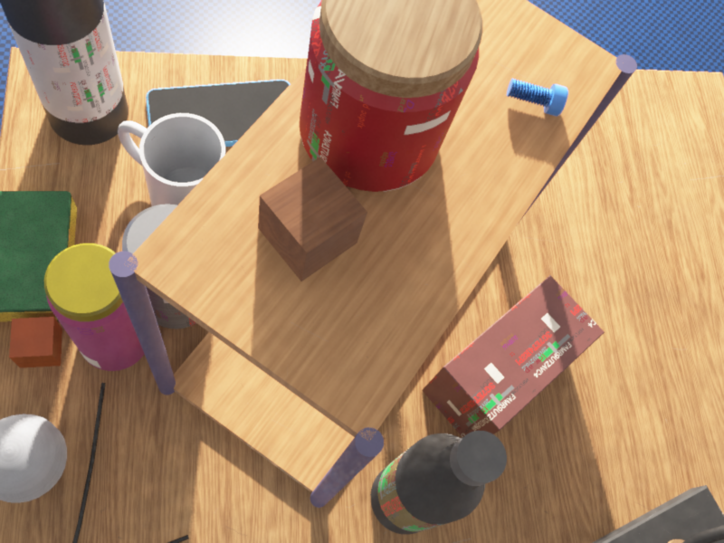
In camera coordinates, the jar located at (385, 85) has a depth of 36.0 cm.
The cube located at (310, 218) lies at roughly 39.8 cm from the camera.
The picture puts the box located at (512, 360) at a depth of 63.7 cm.
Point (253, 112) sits 77.6 cm from the camera.
